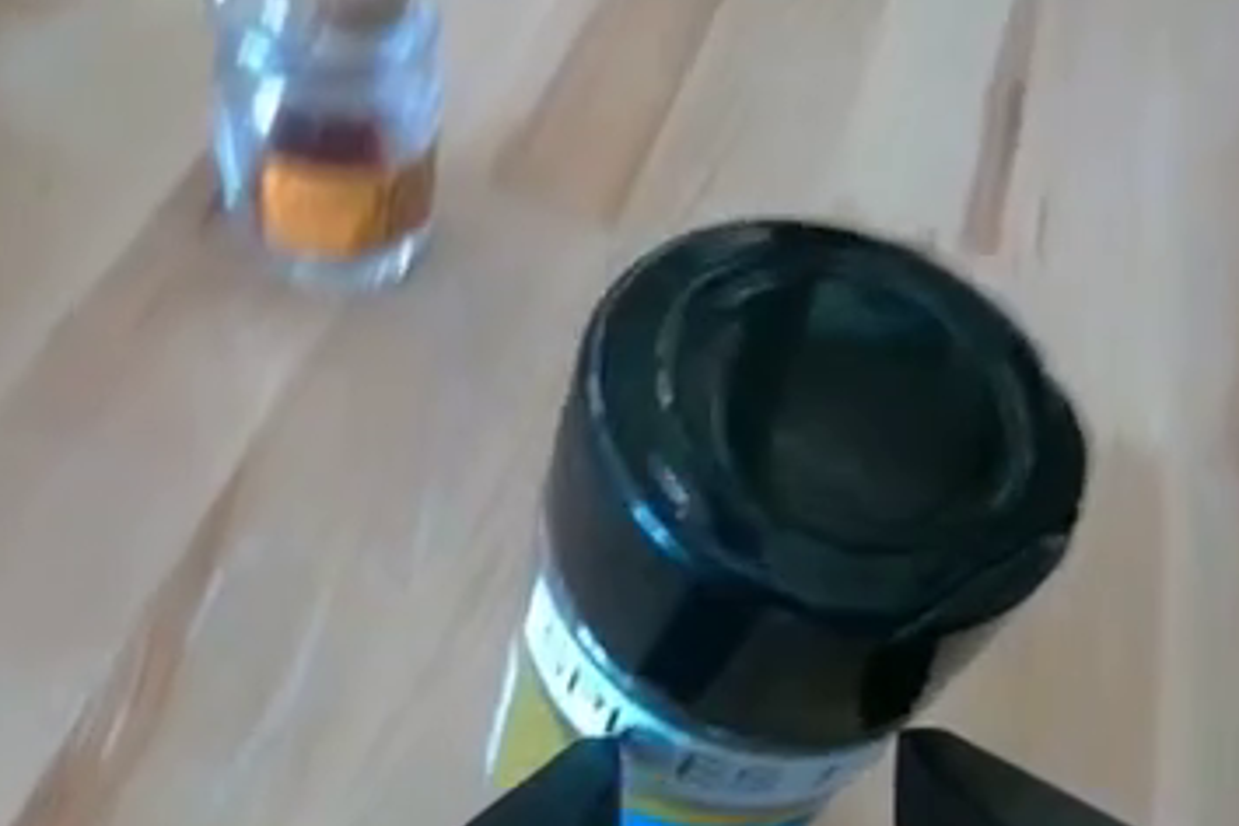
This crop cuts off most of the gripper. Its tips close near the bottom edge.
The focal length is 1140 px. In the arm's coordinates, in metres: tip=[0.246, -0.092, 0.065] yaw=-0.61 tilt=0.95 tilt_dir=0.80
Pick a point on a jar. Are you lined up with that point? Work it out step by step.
Jar: at (792, 505)
Spot straight below the gripper: (746, 783)
Offset right in the image ≈ -0.005 m, after correcting for the viewing angle (in raw pixels, the point is right of the landing spot)
Offset up in the image ≈ 0.010 m
Image right, in the arm's axes = (cos(yaw), sin(yaw)) = (cos(-0.61), sin(-0.61)) = (0.820, -0.573)
Image up, in the arm's axes = (-sin(yaw), cos(yaw)) = (0.573, 0.820)
Move = offset right * image right + offset up * image up = -0.005 * (0.820, -0.573) + 0.010 * (0.573, 0.820) = (0.002, 0.011) m
Target = tip + move = (0.246, -0.092) + (0.002, 0.011) = (0.248, -0.081) m
Distance to move = sqrt(0.002^2 + 0.011^2) = 0.011 m
Lined up (within 0.02 m)? 0.011 < 0.02, so yes
